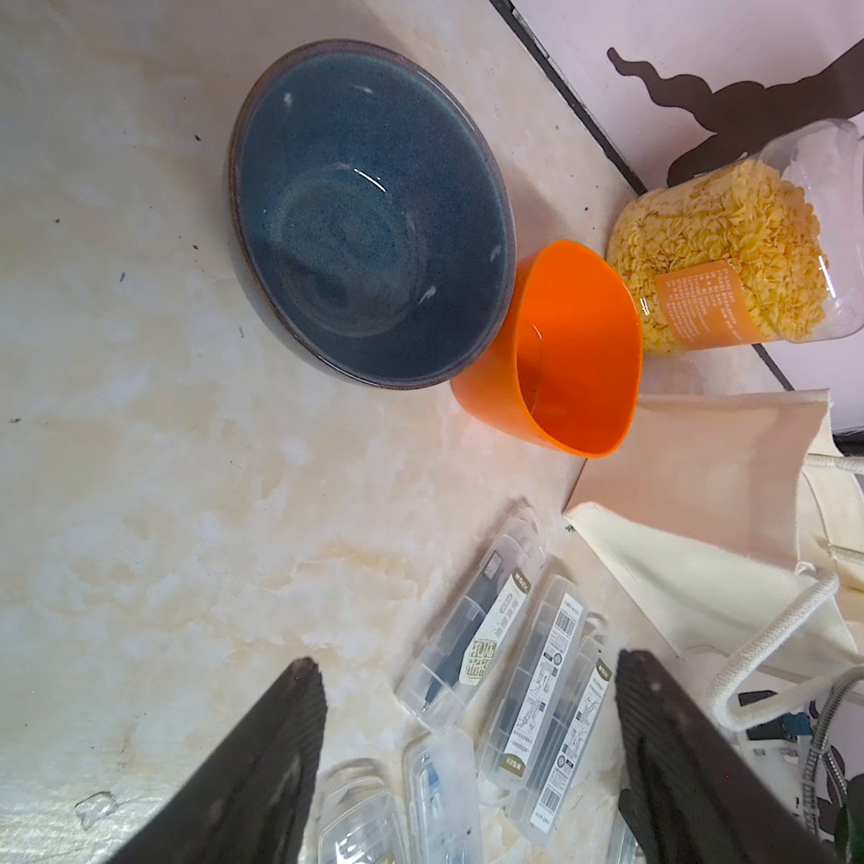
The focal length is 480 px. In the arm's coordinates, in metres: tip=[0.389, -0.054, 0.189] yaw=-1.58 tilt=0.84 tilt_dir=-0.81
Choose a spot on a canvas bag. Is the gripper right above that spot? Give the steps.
Canvas bag: at (721, 514)
Where the gripper would land: (239, 554)
Offset right in the picture ≈ 0.250 m
Offset up in the picture ≈ 0.009 m
Picture right, in the arm's axes = (cos(yaw), sin(yaw)) = (cos(-1.58), sin(-1.58)) = (-0.009, -1.000)
Picture up, in the arm's axes = (-sin(yaw), cos(yaw)) = (1.000, -0.009)
Move = offset right × picture right + offset up × picture up = 0.250 × (-0.009, -1.000) + 0.009 × (1.000, -0.009) = (0.007, -0.250) m
New position = tip + move = (0.389, -0.054) + (0.007, -0.250) = (0.396, -0.304) m
Distance to move = √(0.007² + (-0.250)²) = 0.250 m
Lined up (within 0.02 m)? 0.250 ≥ 0.02, so no
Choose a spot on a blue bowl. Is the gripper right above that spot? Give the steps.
Blue bowl: at (371, 217)
Where the gripper would land: (239, 554)
Offset right in the picture ≈ 0.058 m
Offset up in the picture ≈ 0.166 m
Picture right, in the arm's axes = (cos(yaw), sin(yaw)) = (cos(-1.58), sin(-1.58)) = (-0.009, -1.000)
Picture up, in the arm's axes = (-sin(yaw), cos(yaw)) = (1.000, -0.009)
Move = offset right × picture right + offset up × picture up = 0.058 × (-0.009, -1.000) + 0.166 × (1.000, -0.009) = (0.165, -0.059) m
New position = tip + move = (0.389, -0.054) + (0.165, -0.059) = (0.554, -0.113) m
Distance to move = √(0.165² + (-0.059)²) = 0.175 m
Lined up (within 0.02 m)? 0.175 ≥ 0.02, so no
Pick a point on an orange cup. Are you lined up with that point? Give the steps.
Orange cup: at (554, 379)
Where the gripper would land: (239, 554)
Offset right in the picture ≈ 0.206 m
Offset up in the picture ≈ 0.095 m
Picture right, in the arm's axes = (cos(yaw), sin(yaw)) = (cos(-1.58), sin(-1.58)) = (-0.009, -1.000)
Picture up, in the arm's axes = (-sin(yaw), cos(yaw)) = (1.000, -0.009)
Move = offset right × picture right + offset up × picture up = 0.206 × (-0.009, -1.000) + 0.095 × (1.000, -0.009) = (0.093, -0.207) m
New position = tip + move = (0.389, -0.054) + (0.093, -0.207) = (0.482, -0.261) m
Distance to move = √(0.093² + (-0.207)²) = 0.227 m
Lined up (within 0.02 m)? 0.227 ≥ 0.02, so no
